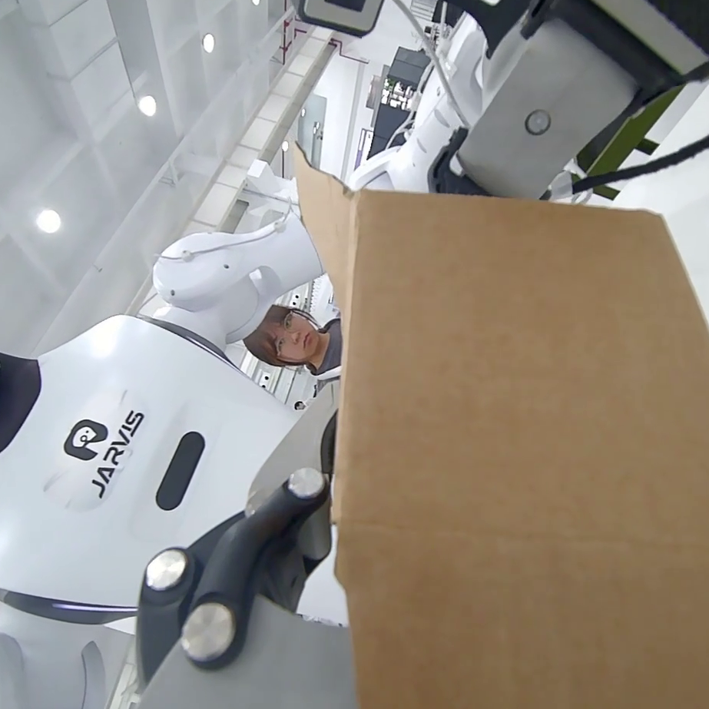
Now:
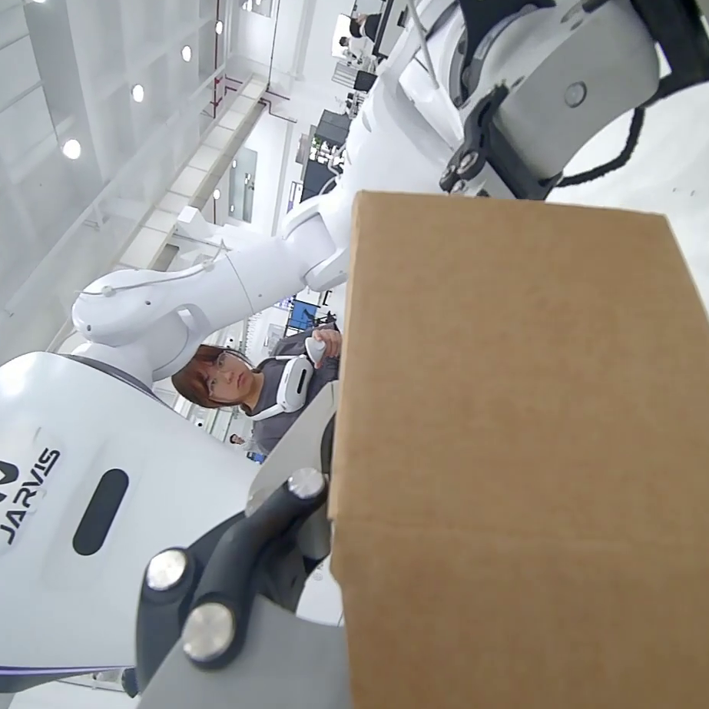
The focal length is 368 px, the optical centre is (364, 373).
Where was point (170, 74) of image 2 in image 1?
[239, 20]
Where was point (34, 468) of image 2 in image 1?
[122, 428]
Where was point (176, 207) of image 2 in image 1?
[246, 162]
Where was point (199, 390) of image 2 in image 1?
[268, 350]
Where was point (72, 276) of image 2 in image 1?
[152, 233]
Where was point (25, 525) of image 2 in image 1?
[114, 480]
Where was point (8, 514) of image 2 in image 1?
[99, 470]
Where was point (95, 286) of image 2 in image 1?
[174, 249]
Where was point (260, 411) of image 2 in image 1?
[325, 371]
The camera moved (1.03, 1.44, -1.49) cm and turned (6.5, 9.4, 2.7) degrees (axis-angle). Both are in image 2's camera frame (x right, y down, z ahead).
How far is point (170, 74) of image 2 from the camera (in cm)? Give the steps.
Match in image 1: (239, 20)
Lens distortion: too large to triangulate
Depth ≈ 508.5 cm
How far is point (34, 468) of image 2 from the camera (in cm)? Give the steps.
Match in image 1: (122, 428)
Lens distortion: too large to triangulate
Depth ≈ 26.8 cm
